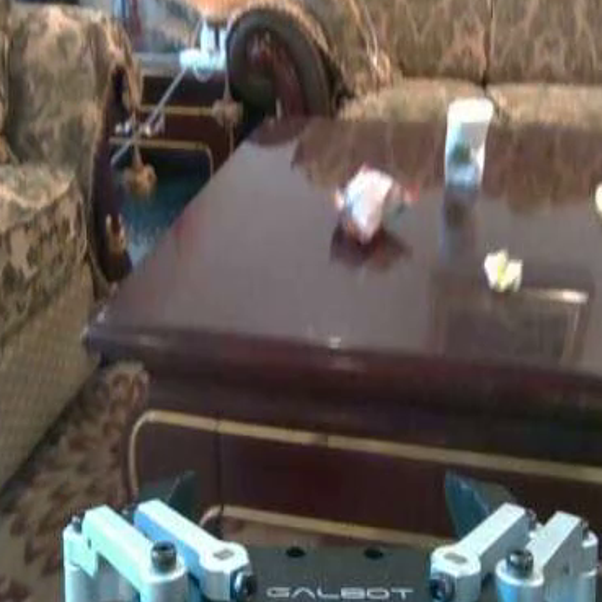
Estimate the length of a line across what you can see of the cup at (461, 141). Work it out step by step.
Actual span ~ 5.7 cm
Opposite edges: (445, 141), (484, 143)
Apparent span = sqrt((484 - 445)**2 + (143 - 141)**2) = 39 px
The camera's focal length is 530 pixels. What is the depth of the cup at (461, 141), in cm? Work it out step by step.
Depth = focal length * actual span / apparent span = 530 * 5.7 / 39 = 77.5 cm
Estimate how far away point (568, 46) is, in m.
1.895
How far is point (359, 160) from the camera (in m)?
0.903
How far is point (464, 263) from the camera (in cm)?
59.5
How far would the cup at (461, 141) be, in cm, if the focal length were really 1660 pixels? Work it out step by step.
Depth = focal length * actual span / apparent span = 1660 * 5.7 / 39 = 242.6 cm
